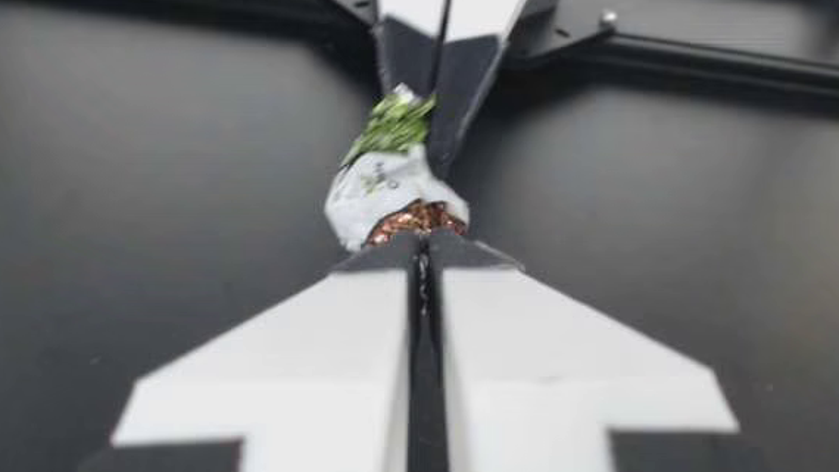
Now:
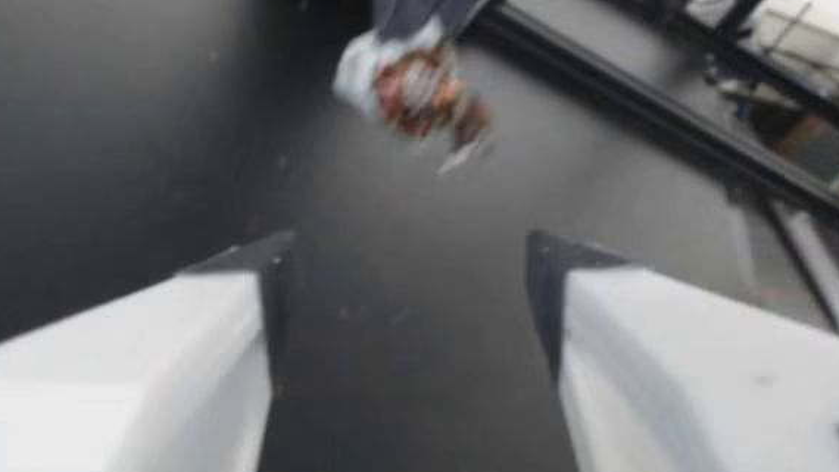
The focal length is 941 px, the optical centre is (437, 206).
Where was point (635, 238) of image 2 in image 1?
[835, 223]
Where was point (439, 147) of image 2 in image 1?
[590, 200]
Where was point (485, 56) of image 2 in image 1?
[612, 91]
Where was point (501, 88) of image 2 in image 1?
[638, 119]
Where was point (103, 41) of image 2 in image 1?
[236, 213]
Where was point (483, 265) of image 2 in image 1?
[672, 306]
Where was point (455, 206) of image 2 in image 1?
[624, 255]
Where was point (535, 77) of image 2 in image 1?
[671, 94]
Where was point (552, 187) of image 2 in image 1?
[724, 200]
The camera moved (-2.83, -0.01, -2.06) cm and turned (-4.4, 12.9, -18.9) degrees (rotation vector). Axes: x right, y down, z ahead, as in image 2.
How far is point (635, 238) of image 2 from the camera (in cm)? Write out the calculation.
In image 1: (835, 223)
Lens distortion: small
With the camera's turn undone = (835, 223) rotated by (4.4, -12.9, 18.9) degrees = (593, 239)
Parallax in x = 593 − 635 = -42 px
Pixels from centre = 593 − 437 = 156 px
Depth = (focal length × move right − pixels from centre × move ahead) ÷ parallax = (941 × (-2.83) − 156 × (-2.06)) ÷ (-42) = (-2663.03 − (-321.36)) ÷ (-42) = -2341.67 ÷ (-42) = 55.8 cm
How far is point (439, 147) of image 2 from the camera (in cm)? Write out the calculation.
In image 1: (590, 200)
Lens distortion: small
With the camera's turn undone = (590, 200) rotated by (4.4, -12.9, 18.9) degrees = (386, 144)
Parallax in x = 386 − 439 = -53 px
Pixels from centre = 386 − 437 = -51 px
Depth = (focal length × move right − pixels from centre × move ahead) ÷ parallax = (941 × (-2.83) − (-51) × (-2.06)) ÷ (-53) = (-2663.03 − 105.06) ÷ (-53) = -2768.09 ÷ (-53) = 52.2 cm
